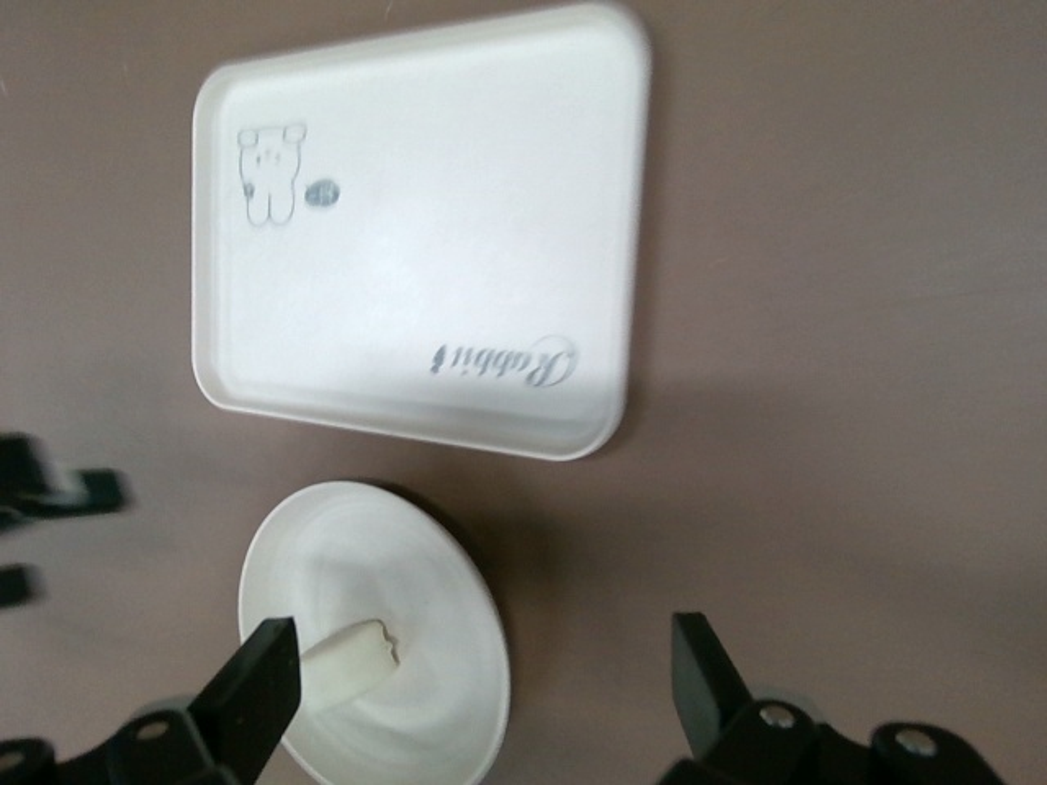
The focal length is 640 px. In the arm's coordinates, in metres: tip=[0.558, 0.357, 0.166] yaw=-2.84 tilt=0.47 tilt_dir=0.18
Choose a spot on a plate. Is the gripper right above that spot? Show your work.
Plate: at (347, 555)
Where the gripper would land: (652, 498)
Gap right in the picture ≈ -0.185 m
Gap up in the picture ≈ -0.049 m
Picture right, in the arm's axes = (cos(yaw), sin(yaw)) = (cos(-2.84), sin(-2.84)) = (-0.955, -0.297)
Picture up, in the arm's axes = (-sin(yaw), cos(yaw)) = (0.297, -0.955)
Move = gap right × picture right + gap up × picture up = -0.185 × (-0.955, -0.297) + (-0.049) × (0.297, -0.955) = (0.162, 0.102) m
New position = tip + move = (0.558, 0.357) + (0.162, 0.102) = (0.720, 0.459) m
Distance to move = √(0.162² + 0.102²) = 0.191 m
Lined up (within 0.02 m)? 0.191 ≥ 0.02, so no
